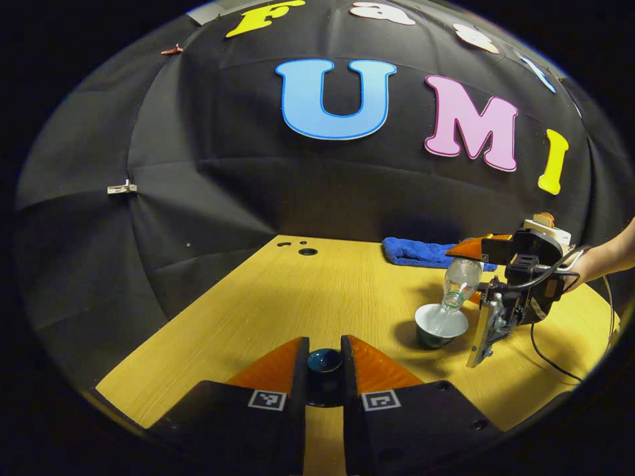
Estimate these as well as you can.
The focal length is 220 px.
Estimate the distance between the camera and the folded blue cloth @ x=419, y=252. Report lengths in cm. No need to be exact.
56
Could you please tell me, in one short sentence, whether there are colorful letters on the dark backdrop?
Yes, there are colorful letters on the dark backdrop.
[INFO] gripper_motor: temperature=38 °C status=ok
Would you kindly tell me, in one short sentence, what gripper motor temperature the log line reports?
The log line reports a gripper motor temperature of 38 °C.
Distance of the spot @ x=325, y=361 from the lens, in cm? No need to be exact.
10
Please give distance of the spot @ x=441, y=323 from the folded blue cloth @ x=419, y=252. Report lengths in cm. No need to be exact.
35
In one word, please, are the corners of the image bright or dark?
Dark
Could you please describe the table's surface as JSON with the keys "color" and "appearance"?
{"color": "yellowish tan", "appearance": "wood-like"}
